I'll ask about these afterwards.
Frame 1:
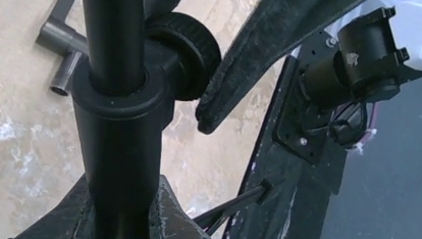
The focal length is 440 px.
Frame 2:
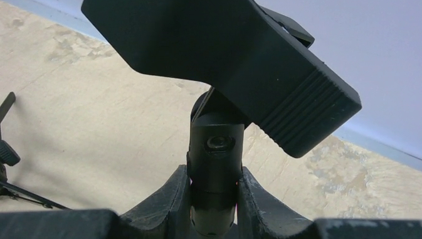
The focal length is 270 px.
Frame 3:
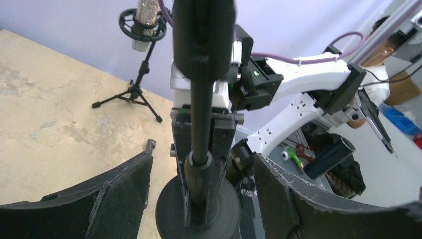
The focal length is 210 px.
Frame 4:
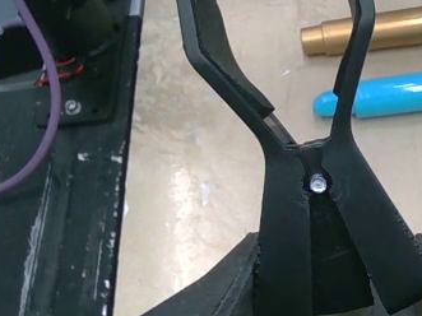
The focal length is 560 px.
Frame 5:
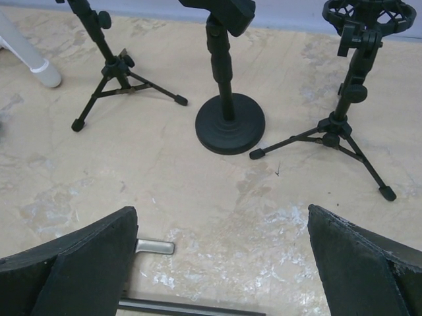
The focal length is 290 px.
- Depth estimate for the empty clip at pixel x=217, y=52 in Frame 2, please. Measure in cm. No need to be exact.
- Approx. 8 centimetres
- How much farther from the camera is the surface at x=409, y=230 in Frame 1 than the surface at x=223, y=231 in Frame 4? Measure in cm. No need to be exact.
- 17 centimetres
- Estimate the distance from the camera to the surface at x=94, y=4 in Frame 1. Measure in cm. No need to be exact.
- Approx. 7 centimetres
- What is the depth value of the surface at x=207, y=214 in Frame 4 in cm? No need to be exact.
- Approx. 46 centimetres
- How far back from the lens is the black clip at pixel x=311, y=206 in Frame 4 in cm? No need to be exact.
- Approx. 11 centimetres
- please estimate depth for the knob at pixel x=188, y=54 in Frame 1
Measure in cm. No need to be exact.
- Approx. 10 centimetres
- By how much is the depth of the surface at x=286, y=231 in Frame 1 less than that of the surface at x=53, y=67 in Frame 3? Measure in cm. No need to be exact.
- 11 centimetres
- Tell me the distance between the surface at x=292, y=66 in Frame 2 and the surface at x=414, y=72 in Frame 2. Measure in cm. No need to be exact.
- Approx. 29 centimetres
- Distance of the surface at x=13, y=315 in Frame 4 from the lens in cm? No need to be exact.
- Approx. 46 centimetres
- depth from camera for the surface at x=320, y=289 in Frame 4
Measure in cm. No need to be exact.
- Approx. 12 centimetres
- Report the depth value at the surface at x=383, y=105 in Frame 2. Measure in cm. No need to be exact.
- Approx. 33 centimetres
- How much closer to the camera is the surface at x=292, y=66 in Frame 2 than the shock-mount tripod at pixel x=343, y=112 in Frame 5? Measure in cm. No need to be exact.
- 26 centimetres
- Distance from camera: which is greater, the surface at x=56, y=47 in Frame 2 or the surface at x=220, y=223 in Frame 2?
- The surface at x=56, y=47 in Frame 2
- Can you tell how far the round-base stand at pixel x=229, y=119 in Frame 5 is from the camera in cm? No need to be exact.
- Approx. 43 centimetres
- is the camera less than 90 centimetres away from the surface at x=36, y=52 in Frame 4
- Yes
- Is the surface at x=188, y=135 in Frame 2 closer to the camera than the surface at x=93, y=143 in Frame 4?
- Yes
